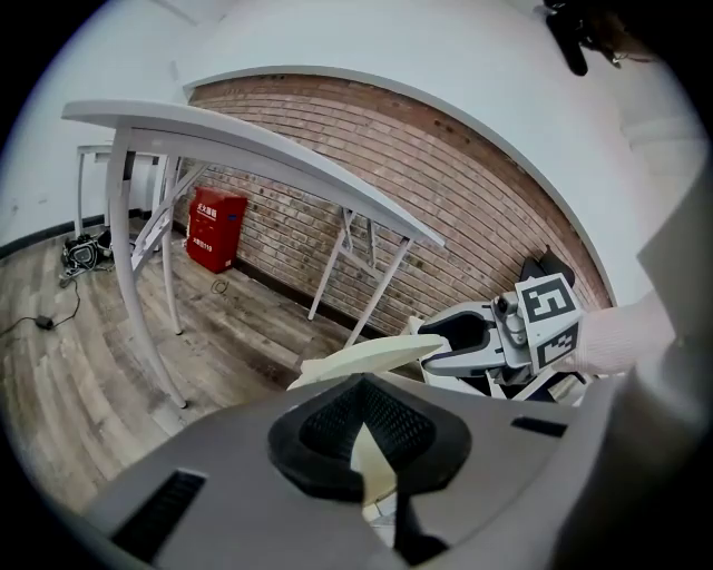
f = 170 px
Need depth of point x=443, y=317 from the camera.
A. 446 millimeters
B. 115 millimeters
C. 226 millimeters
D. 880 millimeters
C
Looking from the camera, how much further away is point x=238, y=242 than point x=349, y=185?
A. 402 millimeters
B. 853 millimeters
B
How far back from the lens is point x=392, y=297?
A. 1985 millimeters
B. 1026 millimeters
B
